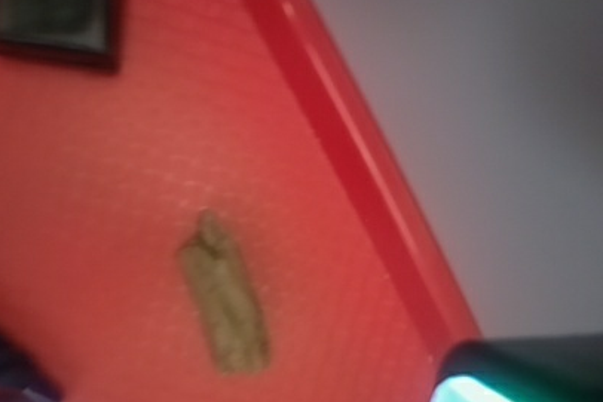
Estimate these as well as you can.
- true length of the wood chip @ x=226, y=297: 6.1 centimetres
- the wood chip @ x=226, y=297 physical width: 2.2 centimetres
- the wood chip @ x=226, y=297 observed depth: 18.0 centimetres
